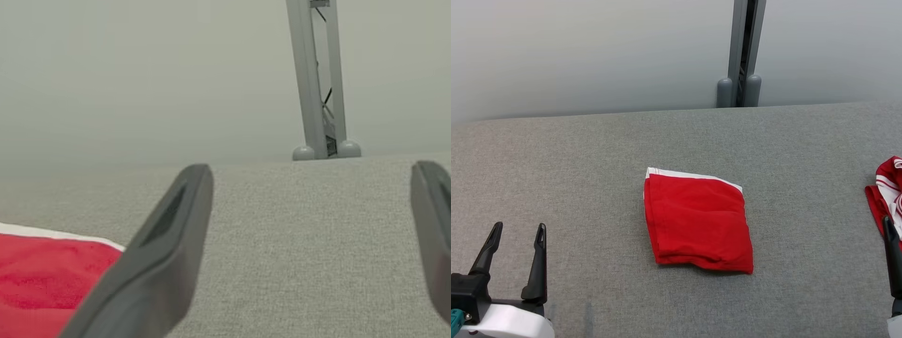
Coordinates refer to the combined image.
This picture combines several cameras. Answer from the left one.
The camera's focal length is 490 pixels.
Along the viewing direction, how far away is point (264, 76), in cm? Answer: 79 cm.
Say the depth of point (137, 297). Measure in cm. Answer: 8 cm.
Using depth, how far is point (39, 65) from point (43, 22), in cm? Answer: 7 cm.
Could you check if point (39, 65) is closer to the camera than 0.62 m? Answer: Nope.
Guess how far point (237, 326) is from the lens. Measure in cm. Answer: 33 cm.
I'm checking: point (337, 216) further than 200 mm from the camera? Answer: Yep.
